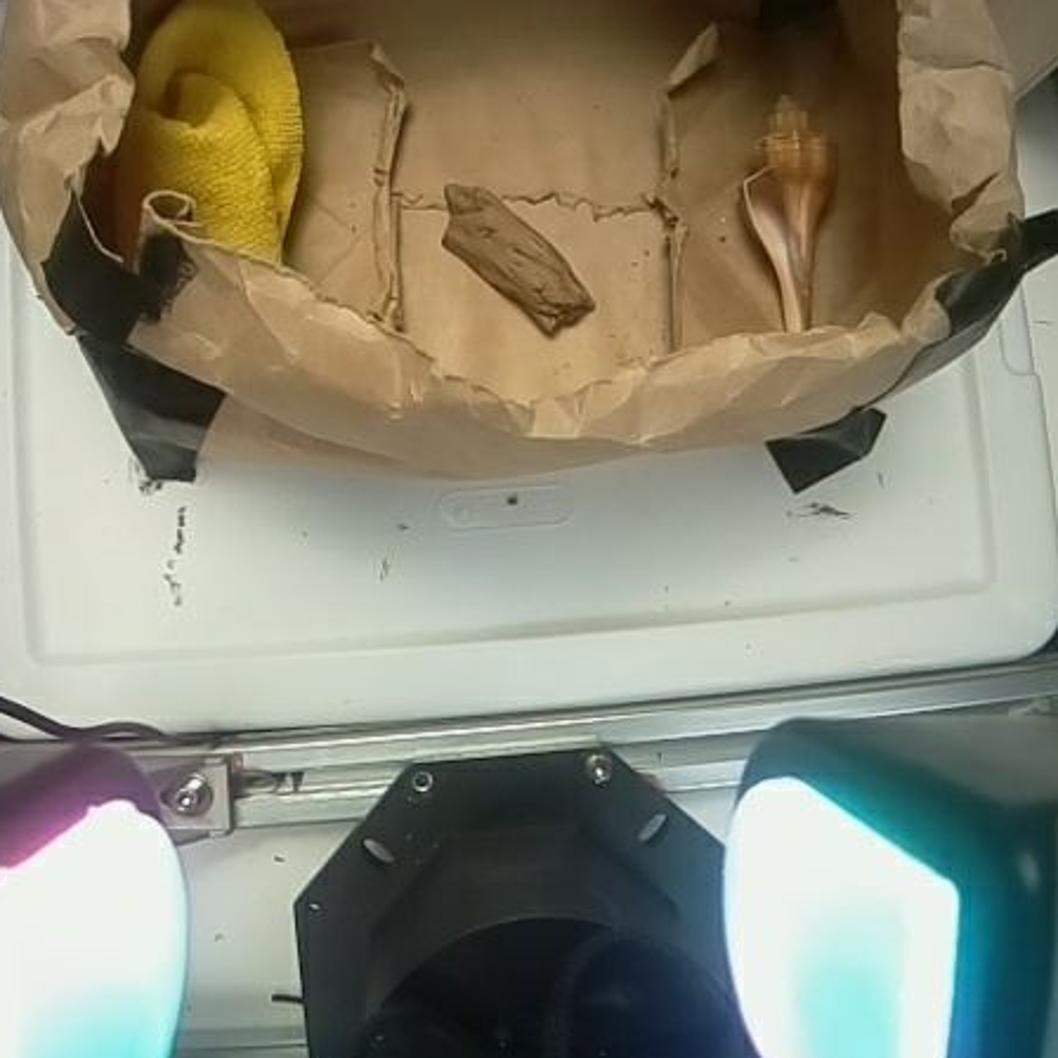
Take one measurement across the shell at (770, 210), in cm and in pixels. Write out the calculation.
True size ≈ 2.8 cm
Edges: (744, 206), (821, 219)
Size in the image = √((821 - 744)² + (219 - 206)²) = 78 px
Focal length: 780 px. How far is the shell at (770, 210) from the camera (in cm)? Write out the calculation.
Distance = focal length × true size / size in the image = 780 × 2.8 / 78 = 28.0 cm
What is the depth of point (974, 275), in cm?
16.6
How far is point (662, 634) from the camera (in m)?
0.29
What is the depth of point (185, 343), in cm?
17.2
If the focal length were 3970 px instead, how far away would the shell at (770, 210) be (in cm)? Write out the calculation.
Distance = focal length × true size / size in the image = 3970 × 2.8 / 78 = 142.5 cm
